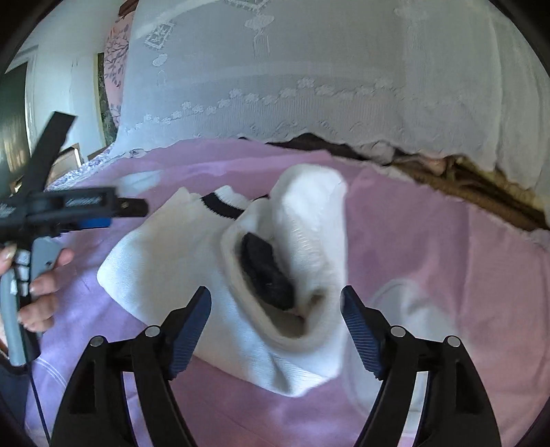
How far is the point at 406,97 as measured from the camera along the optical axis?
368mm

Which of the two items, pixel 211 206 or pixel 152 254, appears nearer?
pixel 152 254

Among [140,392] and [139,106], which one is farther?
[139,106]

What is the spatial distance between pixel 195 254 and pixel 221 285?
0.180ft

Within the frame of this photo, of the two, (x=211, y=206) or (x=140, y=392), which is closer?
(x=140, y=392)

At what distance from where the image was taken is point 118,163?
0.55m

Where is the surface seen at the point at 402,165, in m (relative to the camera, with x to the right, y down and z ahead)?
(0.342, -0.189, 0.485)

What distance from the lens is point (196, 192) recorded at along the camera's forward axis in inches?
14.33

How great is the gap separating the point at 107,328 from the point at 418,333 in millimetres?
307

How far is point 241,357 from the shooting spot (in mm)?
148

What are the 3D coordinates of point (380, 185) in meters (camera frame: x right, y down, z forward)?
(0.199, -0.096, 0.367)

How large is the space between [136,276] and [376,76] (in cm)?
63.4

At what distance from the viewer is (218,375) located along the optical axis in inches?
5.40

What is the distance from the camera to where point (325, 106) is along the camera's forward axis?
500mm

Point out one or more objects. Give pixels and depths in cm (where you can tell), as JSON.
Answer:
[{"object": "lace cloth", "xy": [309, 69]}, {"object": "sweater", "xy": [165, 261], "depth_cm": 21.6}, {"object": "folded-over sleeve", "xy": [312, 220]}]

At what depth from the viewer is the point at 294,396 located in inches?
4.81

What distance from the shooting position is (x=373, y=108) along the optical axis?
43.7 centimetres

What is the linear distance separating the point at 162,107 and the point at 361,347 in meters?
0.94
